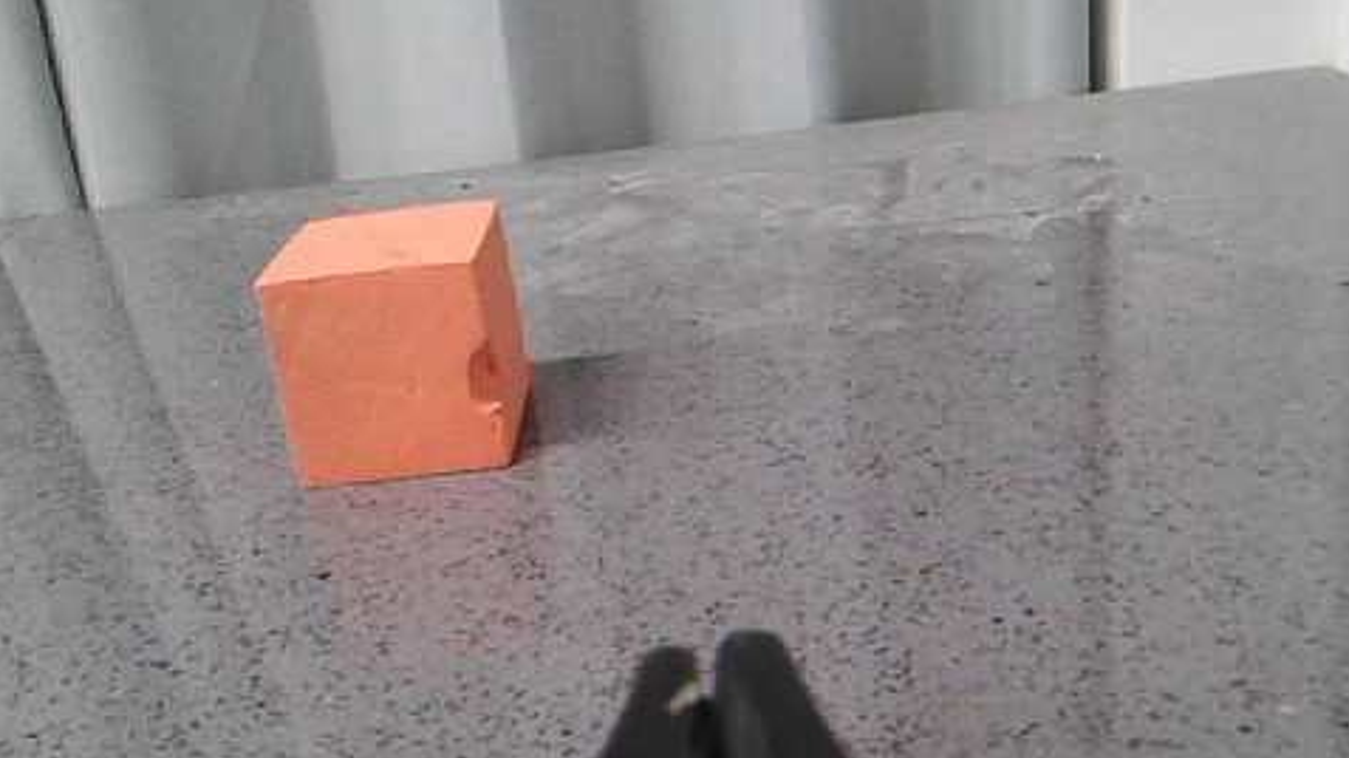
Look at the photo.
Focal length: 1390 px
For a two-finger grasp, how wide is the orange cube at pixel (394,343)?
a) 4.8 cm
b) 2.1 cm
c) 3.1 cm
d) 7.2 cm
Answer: d)
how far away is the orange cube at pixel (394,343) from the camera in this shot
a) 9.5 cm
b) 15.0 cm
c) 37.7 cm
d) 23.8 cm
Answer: c)
